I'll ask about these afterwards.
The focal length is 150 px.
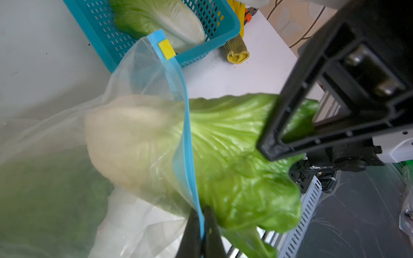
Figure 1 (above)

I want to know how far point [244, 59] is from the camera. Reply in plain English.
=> Maybe 0.396 meters.
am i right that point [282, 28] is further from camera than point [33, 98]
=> yep
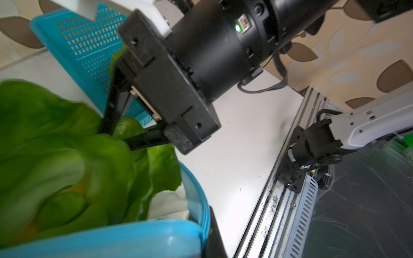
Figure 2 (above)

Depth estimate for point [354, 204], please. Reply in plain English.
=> 0.436 meters from the camera.
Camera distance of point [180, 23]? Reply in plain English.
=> That's 0.098 meters.
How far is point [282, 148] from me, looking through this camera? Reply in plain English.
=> The camera is 0.466 meters from point [282, 148].
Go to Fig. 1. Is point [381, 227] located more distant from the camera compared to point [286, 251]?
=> yep
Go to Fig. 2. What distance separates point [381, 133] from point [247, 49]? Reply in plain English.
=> Just about 0.349 meters.
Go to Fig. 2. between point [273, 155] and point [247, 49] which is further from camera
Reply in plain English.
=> Point [273, 155] sits farther back.
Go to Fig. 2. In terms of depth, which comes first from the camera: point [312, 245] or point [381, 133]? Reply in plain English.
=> Point [381, 133].
